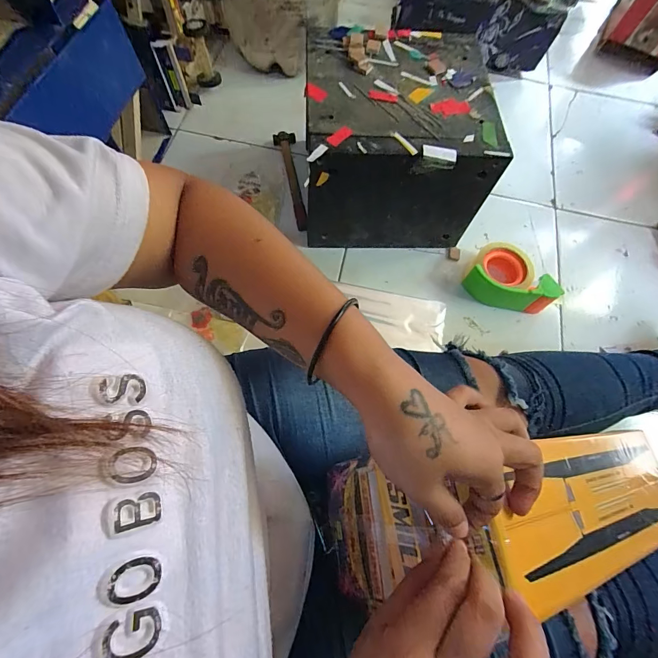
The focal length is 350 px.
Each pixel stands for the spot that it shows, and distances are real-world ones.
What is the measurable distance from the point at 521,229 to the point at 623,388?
352mm

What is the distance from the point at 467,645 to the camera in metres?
0.161

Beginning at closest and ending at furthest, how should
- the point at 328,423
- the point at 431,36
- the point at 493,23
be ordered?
the point at 328,423, the point at 431,36, the point at 493,23

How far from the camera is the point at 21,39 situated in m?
0.456

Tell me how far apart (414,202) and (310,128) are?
19.2 cm

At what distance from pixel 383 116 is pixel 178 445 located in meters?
0.511

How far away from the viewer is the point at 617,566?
27.6 cm

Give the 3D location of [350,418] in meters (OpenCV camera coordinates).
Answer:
(0.022, 0.091, 0.358)

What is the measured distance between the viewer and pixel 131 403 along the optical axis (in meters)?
0.157

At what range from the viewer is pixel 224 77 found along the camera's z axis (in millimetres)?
811

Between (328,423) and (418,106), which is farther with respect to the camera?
(418,106)

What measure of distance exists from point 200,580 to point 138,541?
3.1 centimetres

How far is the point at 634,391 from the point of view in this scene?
1.600ft

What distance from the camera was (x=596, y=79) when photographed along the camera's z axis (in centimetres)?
97.1

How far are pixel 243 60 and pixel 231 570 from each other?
976 millimetres

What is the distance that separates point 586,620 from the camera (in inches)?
12.70

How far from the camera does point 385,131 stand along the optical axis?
19.27 inches

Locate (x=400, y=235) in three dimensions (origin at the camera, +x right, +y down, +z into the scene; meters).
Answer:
(0.129, -0.168, 0.628)

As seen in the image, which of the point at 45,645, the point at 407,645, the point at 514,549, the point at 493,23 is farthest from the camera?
the point at 493,23

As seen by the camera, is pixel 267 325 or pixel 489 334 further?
pixel 489 334

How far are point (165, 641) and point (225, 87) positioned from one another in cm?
96.1

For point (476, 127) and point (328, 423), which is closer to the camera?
point (328, 423)

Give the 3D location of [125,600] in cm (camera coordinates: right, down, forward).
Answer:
(-7.7, 10.2, 13.2)
